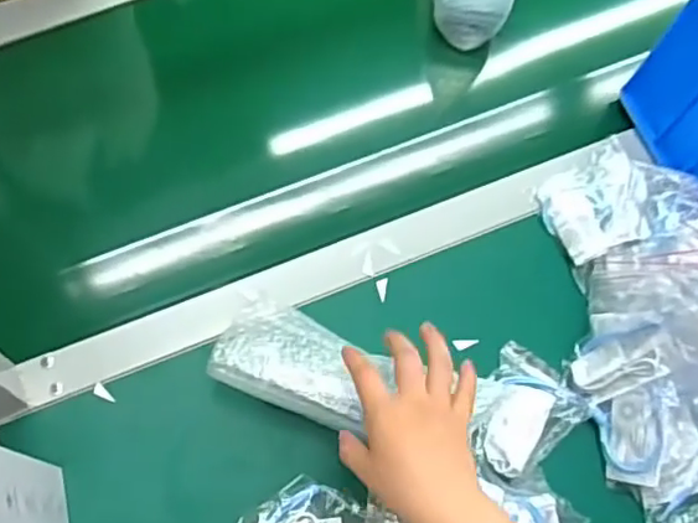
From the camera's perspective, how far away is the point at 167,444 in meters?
0.565

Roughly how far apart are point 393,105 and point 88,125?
603mm

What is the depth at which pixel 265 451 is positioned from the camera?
56.9 cm

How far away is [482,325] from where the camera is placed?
2.080ft

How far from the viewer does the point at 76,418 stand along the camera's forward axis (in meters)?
0.550

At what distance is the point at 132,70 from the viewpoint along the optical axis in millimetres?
840

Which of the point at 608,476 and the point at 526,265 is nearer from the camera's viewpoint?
the point at 608,476

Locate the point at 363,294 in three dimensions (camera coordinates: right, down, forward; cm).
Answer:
(1.0, 3.2, 62.5)

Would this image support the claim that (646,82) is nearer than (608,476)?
No

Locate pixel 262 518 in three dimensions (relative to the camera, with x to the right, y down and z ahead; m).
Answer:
(-0.068, 0.202, 0.534)

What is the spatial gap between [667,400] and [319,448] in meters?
0.271

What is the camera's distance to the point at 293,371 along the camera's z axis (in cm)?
53.0

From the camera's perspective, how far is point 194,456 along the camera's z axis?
0.566 metres

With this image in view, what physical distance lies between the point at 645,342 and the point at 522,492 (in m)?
0.147

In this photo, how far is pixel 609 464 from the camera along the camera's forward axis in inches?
23.00

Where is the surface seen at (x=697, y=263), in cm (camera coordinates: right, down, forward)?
(25.6, 0.7, 57.7)

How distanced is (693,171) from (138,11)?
0.588m

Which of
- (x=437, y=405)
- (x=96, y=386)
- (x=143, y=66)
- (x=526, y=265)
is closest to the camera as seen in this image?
(x=437, y=405)

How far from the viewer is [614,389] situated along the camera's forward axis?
0.591 m

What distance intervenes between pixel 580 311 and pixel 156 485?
38.6cm

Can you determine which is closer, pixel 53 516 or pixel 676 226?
pixel 53 516

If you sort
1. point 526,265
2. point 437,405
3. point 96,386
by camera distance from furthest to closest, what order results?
1. point 526,265
2. point 96,386
3. point 437,405

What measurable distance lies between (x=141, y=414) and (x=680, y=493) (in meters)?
0.436
